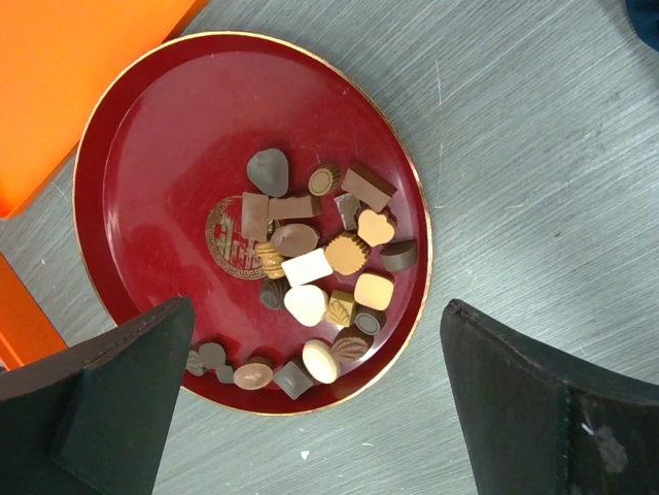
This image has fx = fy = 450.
[request] How far into the scene is the spot at [575, 462], counting from the camera? Report lengths in cm. Use a full sentence.
[reply] From the viewpoint of this photo, the spot at [575, 462] is 7.1 cm away.
[request] What's the distance to the plate at [148, 134] from the camera position? Report lengths in cm. Use a full sentence.
[reply] The z-distance from the camera to the plate at [148, 134] is 36.1 cm.
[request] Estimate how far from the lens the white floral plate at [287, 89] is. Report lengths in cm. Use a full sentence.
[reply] I can't tell, because I don't see any white floral plate.
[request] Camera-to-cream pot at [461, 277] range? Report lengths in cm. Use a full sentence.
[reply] I can't tell, because I don't see any cream pot.
[request] What's the camera depth reading for the spot at [577, 42]? Report lengths in cm. Use a full sentence.
[reply] The camera is separated from the spot at [577, 42] by 26.4 cm.
